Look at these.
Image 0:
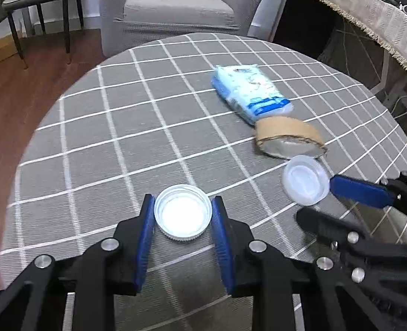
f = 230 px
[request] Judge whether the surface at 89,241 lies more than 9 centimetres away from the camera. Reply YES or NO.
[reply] YES.
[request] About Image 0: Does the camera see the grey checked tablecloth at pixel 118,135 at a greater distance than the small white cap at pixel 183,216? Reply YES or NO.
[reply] YES.
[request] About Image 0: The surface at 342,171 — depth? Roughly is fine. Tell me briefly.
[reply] Roughly 19 centimetres.
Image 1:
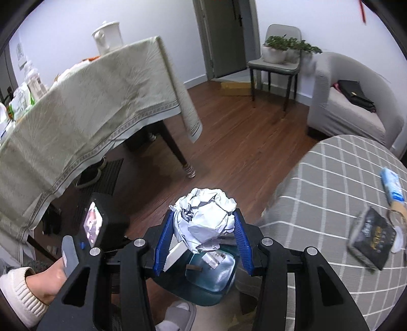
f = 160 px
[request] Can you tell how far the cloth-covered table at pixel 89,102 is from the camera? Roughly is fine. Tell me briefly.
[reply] About 32 centimetres from the camera.
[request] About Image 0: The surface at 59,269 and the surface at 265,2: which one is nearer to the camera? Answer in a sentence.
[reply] That's the surface at 59,269.
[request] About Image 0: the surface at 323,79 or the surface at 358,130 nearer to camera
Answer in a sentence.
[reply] It looks like the surface at 358,130 is nearer.
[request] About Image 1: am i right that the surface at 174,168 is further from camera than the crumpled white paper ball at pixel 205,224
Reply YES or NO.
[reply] YES.
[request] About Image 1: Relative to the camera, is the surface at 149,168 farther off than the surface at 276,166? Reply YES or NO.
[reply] YES.
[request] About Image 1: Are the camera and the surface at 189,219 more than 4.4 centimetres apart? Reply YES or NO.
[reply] YES.
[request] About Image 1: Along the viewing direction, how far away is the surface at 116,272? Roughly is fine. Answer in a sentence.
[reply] The surface at 116,272 sits about 6 centimetres away.
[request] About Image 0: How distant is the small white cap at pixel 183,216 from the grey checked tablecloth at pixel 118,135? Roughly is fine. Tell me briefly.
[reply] Just about 8 centimetres.
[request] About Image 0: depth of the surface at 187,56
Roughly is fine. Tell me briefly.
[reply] Close to 24 centimetres.
